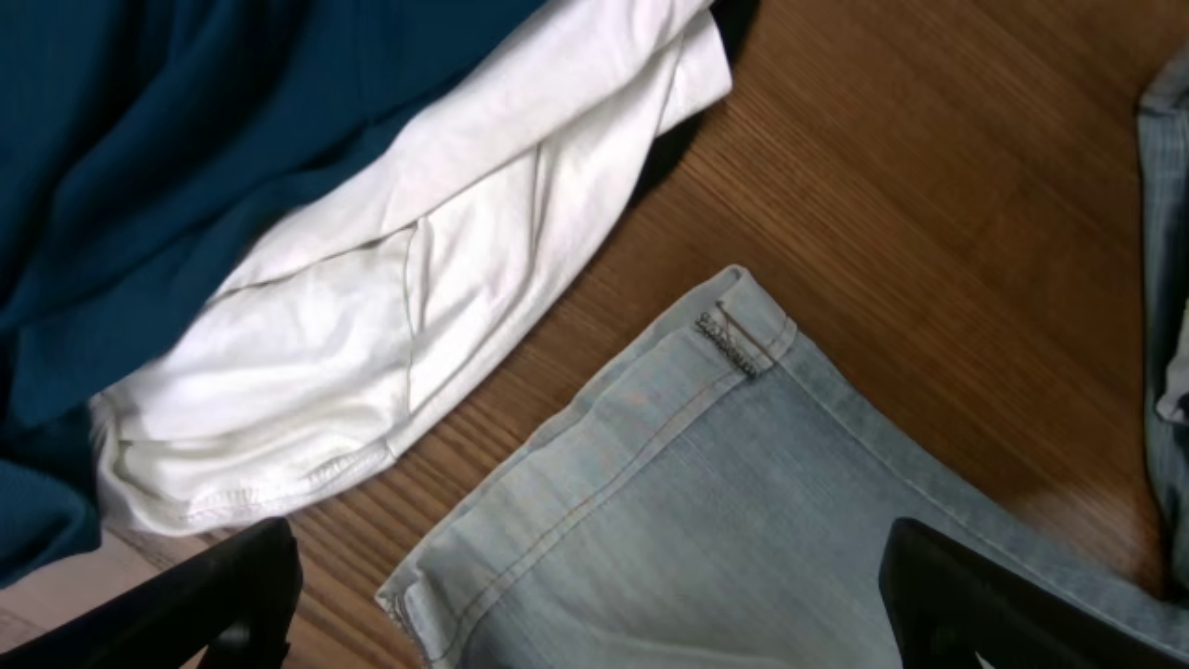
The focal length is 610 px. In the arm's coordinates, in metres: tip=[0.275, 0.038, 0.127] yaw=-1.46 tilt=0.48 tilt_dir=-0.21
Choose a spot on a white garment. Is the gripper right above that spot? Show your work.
White garment: pixel (394, 287)
Where the gripper would land: (535, 421)
Gap right in the image: about -0.048 m
Gap up in the image: about 0.049 m
Image right, in the arm's axes = (cos(yaw), sin(yaw)) = (cos(-1.46), sin(-1.46)) = (0.111, -0.994)
Image up, in the arm's axes = (-sin(yaw), cos(yaw)) = (0.994, 0.111)
Move = gap right * image right + gap up * image up = -0.048 * (0.111, -0.994) + 0.049 * (0.994, 0.111) = (0.043, 0.053) m
Goal = tip + move = (0.275, 0.038) + (0.043, 0.053) = (0.318, 0.091) m
Length of the move = sqrt(0.043^2 + 0.053^2) = 0.068 m
Lined up (within 0.02 m)? 0.068 >= 0.02, so no
